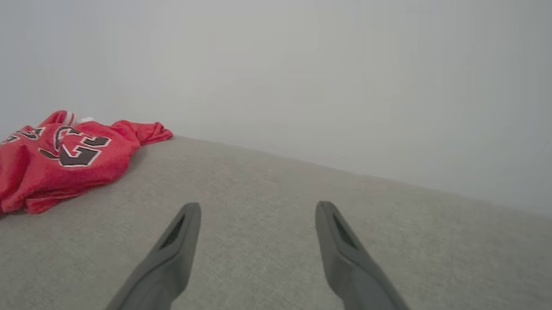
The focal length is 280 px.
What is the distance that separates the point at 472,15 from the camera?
0.989 feet

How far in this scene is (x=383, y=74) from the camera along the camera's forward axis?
366mm

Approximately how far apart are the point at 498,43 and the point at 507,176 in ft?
0.510

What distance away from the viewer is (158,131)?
1.401 ft

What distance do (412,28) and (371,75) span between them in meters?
0.067

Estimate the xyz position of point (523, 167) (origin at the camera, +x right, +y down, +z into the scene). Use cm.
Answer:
(28.3, 1.4, 33.9)

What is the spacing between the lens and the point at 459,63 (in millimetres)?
325

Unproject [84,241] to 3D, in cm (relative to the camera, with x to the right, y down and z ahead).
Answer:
(-17.2, 7.8, 23.5)

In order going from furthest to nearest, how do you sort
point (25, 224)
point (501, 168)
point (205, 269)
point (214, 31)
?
point (214, 31), point (501, 168), point (25, 224), point (205, 269)

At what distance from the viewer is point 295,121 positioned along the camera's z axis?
1.498ft

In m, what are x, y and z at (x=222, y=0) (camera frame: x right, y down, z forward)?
(-0.080, -0.234, 0.422)

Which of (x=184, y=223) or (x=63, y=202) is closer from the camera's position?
(x=184, y=223)

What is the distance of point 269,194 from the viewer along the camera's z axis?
0.283 m

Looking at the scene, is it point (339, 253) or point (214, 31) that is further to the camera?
point (214, 31)

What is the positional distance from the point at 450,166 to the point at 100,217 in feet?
1.362

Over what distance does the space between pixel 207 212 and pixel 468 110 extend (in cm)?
31.5

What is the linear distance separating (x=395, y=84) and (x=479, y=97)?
3.48 inches

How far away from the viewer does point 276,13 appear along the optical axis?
1.292 feet

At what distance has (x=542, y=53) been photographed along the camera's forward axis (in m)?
0.290

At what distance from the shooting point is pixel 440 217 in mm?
249

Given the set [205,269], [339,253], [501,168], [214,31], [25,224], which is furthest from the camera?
[214,31]

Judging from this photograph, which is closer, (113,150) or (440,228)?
(440,228)

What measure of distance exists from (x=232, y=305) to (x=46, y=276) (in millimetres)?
157
